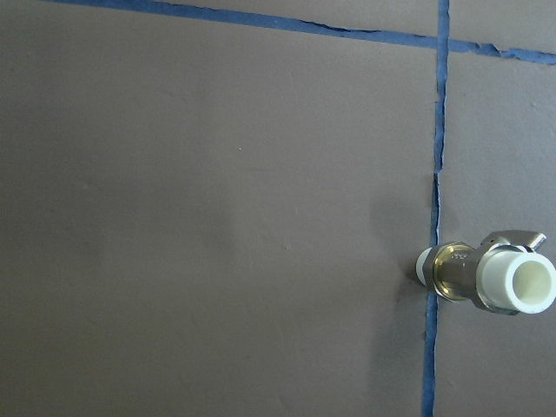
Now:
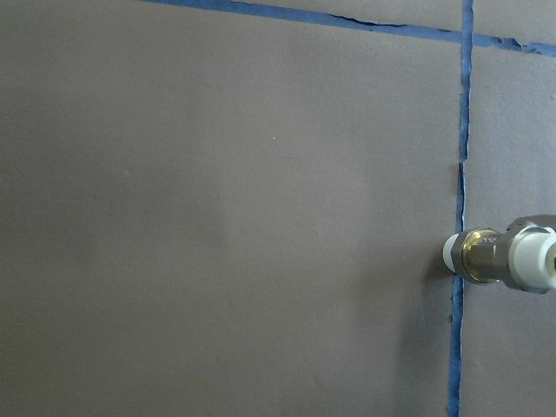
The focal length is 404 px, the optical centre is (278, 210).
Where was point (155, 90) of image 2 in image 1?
[116, 99]
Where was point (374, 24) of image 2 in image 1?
[346, 30]
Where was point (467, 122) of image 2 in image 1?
[443, 130]
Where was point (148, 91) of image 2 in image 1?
[109, 100]
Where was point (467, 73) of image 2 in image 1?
[443, 80]
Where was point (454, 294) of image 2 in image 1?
[428, 310]
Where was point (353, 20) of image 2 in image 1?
[324, 26]
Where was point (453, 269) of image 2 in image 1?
[425, 285]
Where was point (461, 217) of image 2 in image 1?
[436, 230]
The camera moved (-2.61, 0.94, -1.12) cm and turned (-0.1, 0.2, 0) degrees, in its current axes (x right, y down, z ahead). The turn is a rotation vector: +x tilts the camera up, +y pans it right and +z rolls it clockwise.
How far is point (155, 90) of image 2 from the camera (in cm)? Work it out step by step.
In image 1: (116, 99)
Lens distortion: small
Corrected for the turn = (116, 99) rotated by (0.1, -0.2, 0) degrees = (114, 98)
Shift in x = 114 - 155 = -41 px
Pixels from centre = 114 - 278 = -164 px
Depth = (focal length × move right - pixels from centre × move ahead) / shift = (404 × (-2.61) - (-164) × (-1.12)) / (-41) = (-1054.44 - 183.68) / (-41) = -1238.12 / (-41) = 30.2 cm
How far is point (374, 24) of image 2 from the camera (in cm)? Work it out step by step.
In image 1: (346, 30)
Lens distortion: small
Corrected for the turn = (346, 30) rotated by (0.1, -0.2, 0) degrees = (345, 29)
Shift in x = 345 - 374 = -29 px
Pixels from centre = 345 - 278 = 67 px
Depth = (focal length × move right - pixels from centre × move ahead) / shift = (404 × (-2.61) - 67 × (-1.12)) / (-29) = (-1054.44 - (-75.04)) / (-29) = -979.4 / (-29) = 33.8 cm
